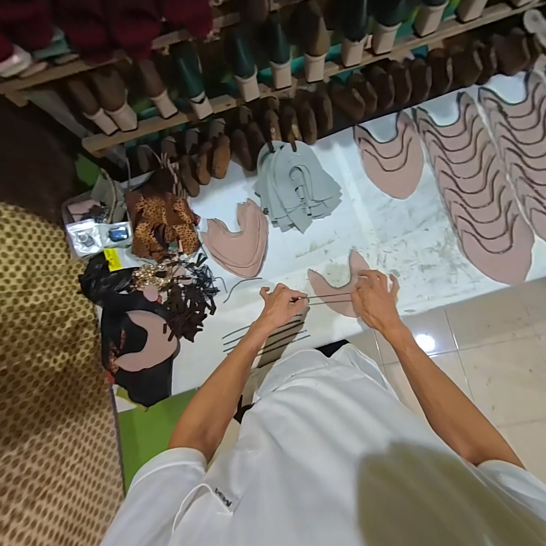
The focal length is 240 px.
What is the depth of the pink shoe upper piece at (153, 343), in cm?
67.5
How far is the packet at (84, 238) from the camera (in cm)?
69.2
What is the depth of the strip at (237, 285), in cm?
68.7
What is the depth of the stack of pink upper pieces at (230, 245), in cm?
69.6
